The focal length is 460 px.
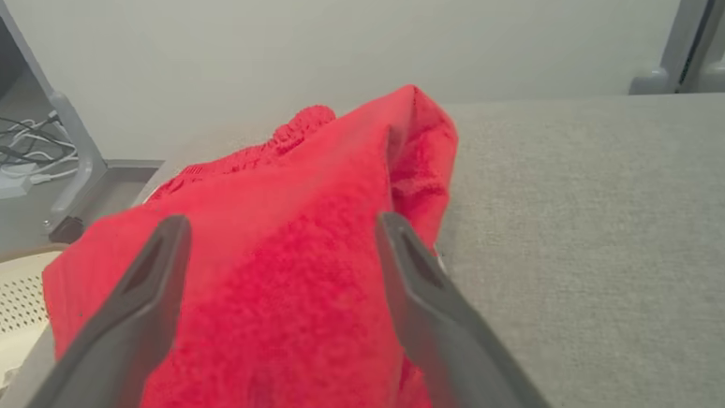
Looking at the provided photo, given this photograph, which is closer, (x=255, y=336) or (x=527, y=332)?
(x=255, y=336)

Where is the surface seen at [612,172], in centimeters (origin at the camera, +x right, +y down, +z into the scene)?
(14.9, -1.9, 30.0)

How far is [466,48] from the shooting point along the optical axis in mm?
630

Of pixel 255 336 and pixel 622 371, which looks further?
pixel 622 371

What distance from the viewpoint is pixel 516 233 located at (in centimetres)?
26.6

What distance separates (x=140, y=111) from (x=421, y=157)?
730 millimetres

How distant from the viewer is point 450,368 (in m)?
0.072

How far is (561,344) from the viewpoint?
216 millimetres

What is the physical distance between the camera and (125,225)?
21.5 cm

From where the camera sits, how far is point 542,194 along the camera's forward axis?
288 mm

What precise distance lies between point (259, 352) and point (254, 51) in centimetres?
62.1

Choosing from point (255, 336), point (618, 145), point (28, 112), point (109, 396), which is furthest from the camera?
point (28, 112)

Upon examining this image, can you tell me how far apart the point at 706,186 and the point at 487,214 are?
12.1 centimetres

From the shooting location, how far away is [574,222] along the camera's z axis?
0.269 meters

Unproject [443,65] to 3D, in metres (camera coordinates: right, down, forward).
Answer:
(0.109, -0.192, 0.652)

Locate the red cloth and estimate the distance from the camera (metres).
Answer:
[273,305], 0.139 metres

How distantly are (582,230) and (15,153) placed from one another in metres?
1.309

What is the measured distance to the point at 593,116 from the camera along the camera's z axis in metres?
0.356
